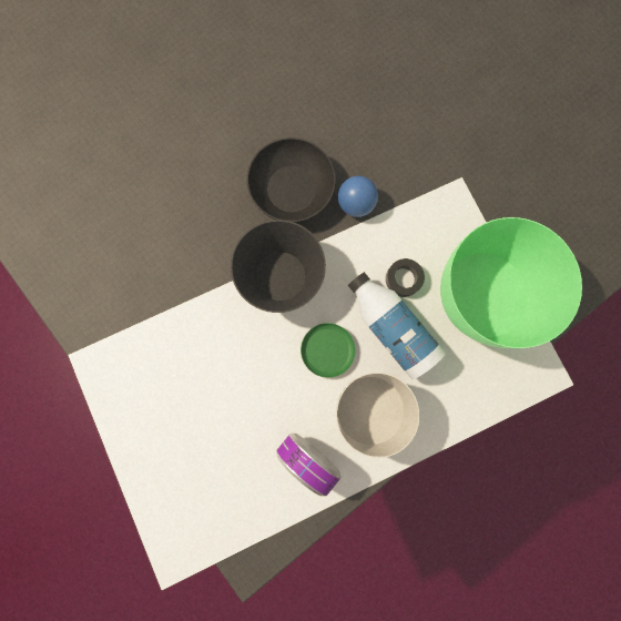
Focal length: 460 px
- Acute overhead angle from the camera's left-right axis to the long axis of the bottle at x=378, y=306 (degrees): 51°
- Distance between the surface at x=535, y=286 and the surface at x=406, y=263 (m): 0.186 m
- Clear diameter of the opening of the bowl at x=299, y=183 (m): 0.121 m
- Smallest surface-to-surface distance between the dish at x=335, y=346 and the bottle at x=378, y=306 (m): 0.027 m
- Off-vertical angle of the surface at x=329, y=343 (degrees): 90°
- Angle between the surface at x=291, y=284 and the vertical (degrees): 90°
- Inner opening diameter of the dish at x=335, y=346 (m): 0.074 m
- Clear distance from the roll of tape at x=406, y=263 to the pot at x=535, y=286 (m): 0.023 m
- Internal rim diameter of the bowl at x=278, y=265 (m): 0.120 m
